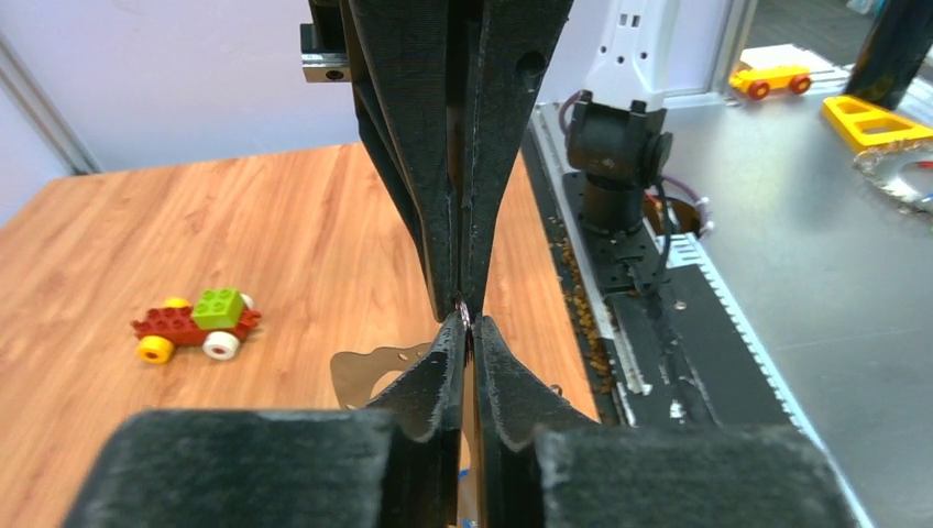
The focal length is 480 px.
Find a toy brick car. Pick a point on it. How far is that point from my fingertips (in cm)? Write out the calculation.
Where the fingertips would meet: pixel (470, 324), depth ≈ 14.9 cm
Toy brick car: pixel (211, 325), depth ≈ 42.3 cm
Forward = object depth − fingertip depth = 42.3 − 14.9 = 27.4 cm
Right of the fingertips ≈ -23.4 cm
Down from the fingertips ≈ 3.3 cm
Distance = √(forward² + right² + down²) = √(27.4² + (-23.4)² + 3.3²) = 36.2 cm
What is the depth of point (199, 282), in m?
0.517
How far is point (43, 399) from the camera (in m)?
0.421
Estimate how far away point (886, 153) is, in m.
0.573
